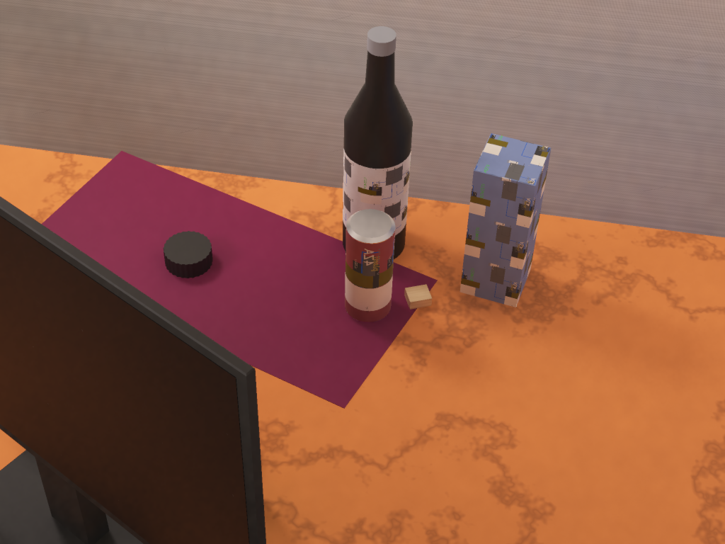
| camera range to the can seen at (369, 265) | 134 centimetres. |
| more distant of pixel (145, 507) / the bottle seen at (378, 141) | The bottle seen at (378, 141). |
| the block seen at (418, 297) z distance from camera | 142 centimetres. |
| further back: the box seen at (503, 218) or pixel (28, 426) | The box seen at (503, 218). |
